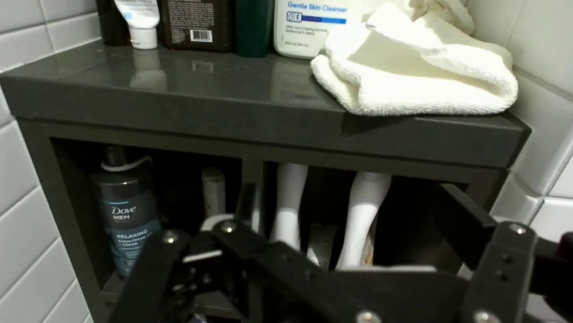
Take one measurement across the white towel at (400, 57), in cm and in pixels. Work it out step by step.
Real span: about 17.4 cm
Edges: (315, 58), (510, 56)
Span in the image = sqrt((510 - 315)^2 + (58 - 56)^2) = 195 px
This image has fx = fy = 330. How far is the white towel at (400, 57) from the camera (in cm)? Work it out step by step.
Depth = focal length * real span / span in the image = 330 * 17.4 / 195 = 29.4 cm
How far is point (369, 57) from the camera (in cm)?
29.4
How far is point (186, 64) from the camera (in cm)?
34.1
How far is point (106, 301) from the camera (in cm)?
43.8
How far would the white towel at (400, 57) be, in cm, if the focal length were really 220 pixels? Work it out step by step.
Depth = focal length * real span / span in the image = 220 * 17.4 / 195 = 19.6 cm
